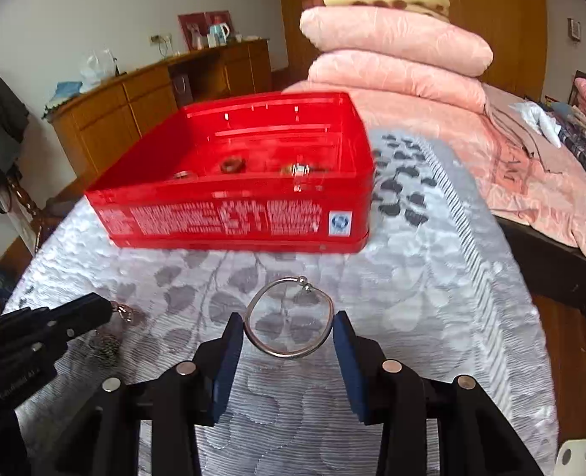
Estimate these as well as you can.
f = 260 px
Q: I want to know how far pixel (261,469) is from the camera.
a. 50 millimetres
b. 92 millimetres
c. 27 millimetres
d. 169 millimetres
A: b.
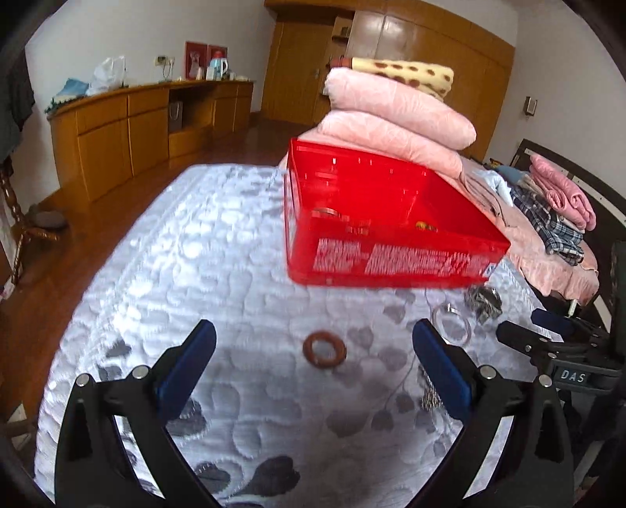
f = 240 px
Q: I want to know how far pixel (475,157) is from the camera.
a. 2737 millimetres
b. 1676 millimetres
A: a.
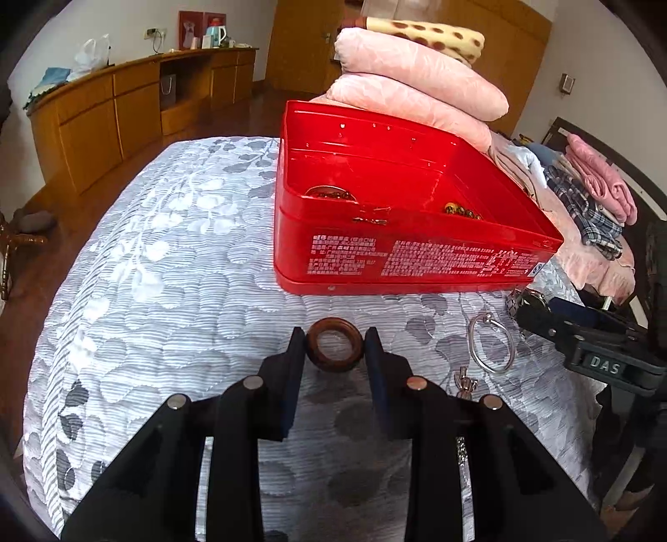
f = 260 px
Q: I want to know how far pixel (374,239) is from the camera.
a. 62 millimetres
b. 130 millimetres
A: b.
